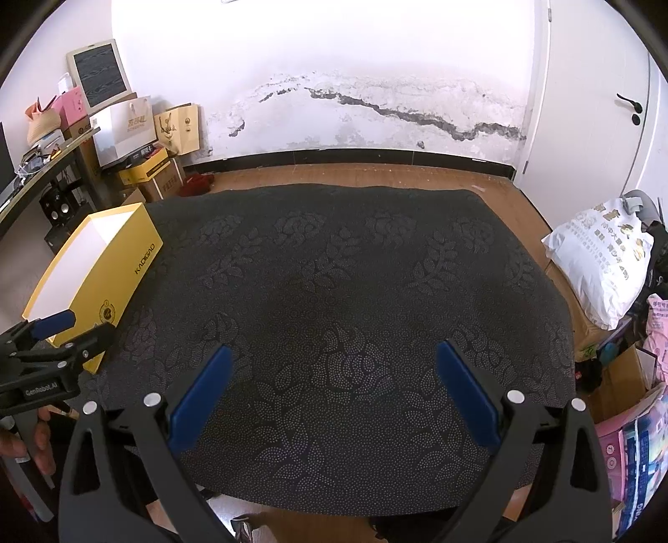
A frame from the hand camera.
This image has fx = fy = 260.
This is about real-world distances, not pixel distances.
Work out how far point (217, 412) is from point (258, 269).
0.222 m
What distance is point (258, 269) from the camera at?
0.386 m
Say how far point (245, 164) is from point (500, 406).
1.878 m
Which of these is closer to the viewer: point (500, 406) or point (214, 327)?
point (500, 406)
